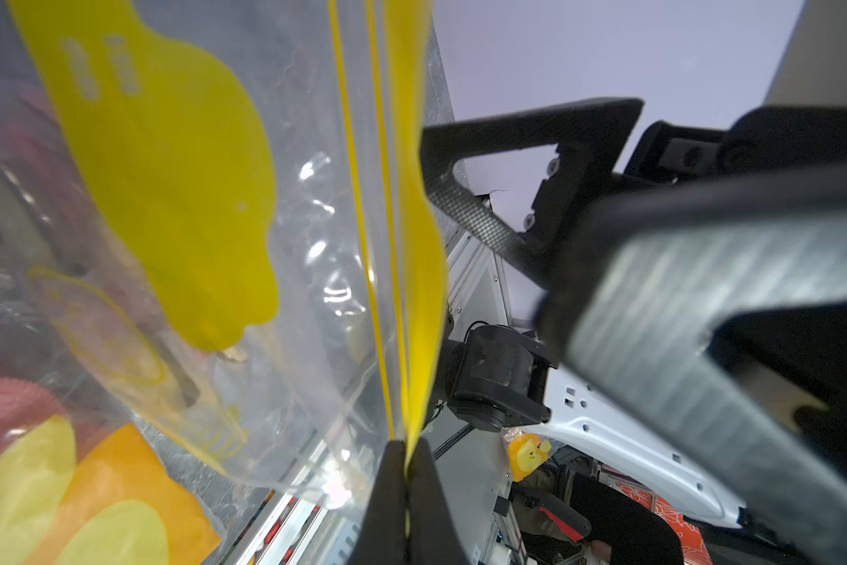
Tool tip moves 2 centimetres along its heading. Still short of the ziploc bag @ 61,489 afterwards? no
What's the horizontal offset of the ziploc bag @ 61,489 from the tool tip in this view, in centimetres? left 12.5 centimetres
